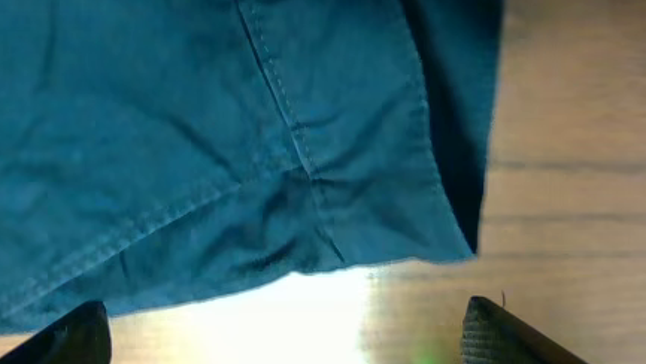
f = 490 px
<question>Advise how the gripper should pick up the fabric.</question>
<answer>Pinch a single edge gently and lift slowly.</answer>
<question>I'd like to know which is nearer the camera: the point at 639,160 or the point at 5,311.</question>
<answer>point at 639,160</answer>
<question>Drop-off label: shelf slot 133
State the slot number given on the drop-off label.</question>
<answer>The label gives shelf slot 133.</answer>
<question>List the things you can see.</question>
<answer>Blue garment, wooden surface, dark gripper fingers.</answer>
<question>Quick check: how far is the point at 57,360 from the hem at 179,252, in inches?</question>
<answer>4.3</answer>
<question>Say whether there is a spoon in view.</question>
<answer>No, there isn't.</answer>
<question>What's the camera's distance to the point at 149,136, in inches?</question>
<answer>6.3</answer>
